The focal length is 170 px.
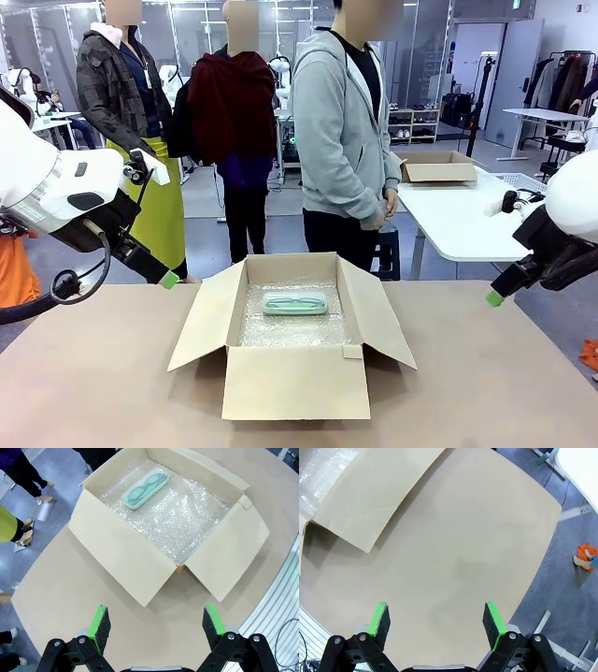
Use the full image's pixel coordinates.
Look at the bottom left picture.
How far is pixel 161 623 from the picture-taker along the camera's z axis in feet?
1.332

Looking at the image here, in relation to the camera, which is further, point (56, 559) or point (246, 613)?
point (56, 559)

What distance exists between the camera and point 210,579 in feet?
1.128

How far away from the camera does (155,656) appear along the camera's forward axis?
38.8 cm

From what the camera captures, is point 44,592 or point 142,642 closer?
point 142,642

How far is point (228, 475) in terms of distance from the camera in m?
0.412

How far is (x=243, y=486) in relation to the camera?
0.394 meters

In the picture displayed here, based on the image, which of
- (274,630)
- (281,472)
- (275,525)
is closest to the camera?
(274,630)

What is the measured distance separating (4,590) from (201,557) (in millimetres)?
2346

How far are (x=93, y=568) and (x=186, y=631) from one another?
304 mm

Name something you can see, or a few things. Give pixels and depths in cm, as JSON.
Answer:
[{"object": "case", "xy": [145, 488], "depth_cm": 46.4}]

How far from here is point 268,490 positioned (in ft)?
1.469

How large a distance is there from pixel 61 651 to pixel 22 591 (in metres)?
0.584

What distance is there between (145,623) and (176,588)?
119mm

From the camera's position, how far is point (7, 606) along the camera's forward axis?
1535 mm

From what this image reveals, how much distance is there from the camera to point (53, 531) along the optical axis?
1616 mm

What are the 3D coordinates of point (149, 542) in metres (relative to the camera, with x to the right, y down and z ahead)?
(0.000, -0.042, 0.354)

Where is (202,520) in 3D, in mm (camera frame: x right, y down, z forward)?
(147, -116, 444)
